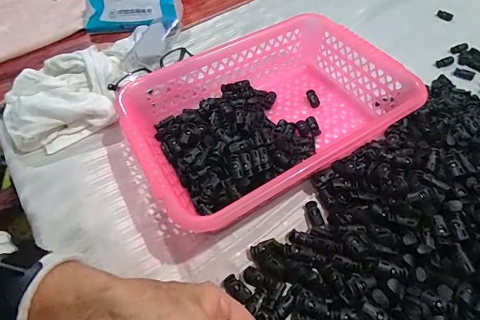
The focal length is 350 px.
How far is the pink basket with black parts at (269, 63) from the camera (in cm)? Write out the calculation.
Edges: (153, 197), (389, 55)
Actual size ~ 32.0 cm
Apparent size = sqrt((389 - 153)**2 + (197 - 55)**2) = 275 px
Distance = focal length * actual size / apparent size = 350 * 32.0 / 275 = 40.7 cm
